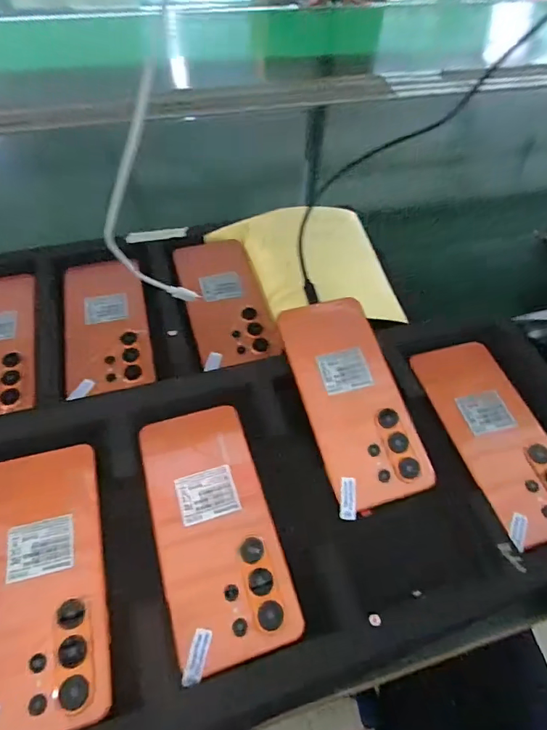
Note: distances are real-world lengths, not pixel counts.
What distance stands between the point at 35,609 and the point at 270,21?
1.445 metres

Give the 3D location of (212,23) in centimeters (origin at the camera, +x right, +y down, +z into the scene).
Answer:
(-17.1, -95.4, 124.7)

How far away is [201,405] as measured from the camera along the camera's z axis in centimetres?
35.9

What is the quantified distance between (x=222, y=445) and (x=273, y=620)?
12.2 centimetres

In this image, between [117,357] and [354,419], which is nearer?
[354,419]

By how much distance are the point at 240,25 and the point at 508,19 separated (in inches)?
41.29

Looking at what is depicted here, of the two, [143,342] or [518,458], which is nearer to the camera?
[518,458]

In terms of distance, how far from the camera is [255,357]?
42.4 cm

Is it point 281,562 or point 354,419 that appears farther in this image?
point 354,419

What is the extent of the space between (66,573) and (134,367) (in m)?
0.183

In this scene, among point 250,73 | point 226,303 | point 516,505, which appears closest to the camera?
point 516,505

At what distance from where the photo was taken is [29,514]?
303 millimetres

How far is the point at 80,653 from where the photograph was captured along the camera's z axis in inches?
10.21

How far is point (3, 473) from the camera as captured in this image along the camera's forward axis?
313mm

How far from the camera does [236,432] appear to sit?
0.348 m

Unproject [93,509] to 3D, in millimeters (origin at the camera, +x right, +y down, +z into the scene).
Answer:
(-125, 100, 309)

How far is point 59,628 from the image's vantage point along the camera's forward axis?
266 mm

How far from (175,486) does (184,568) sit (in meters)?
0.056

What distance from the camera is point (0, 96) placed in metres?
1.354

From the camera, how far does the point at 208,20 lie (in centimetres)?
124.6

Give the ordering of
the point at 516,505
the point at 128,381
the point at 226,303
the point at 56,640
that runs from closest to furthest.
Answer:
the point at 56,640 < the point at 516,505 < the point at 128,381 < the point at 226,303

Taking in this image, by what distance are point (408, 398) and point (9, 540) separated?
0.305 m

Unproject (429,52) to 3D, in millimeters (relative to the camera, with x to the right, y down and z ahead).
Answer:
(471, -941, 1345)
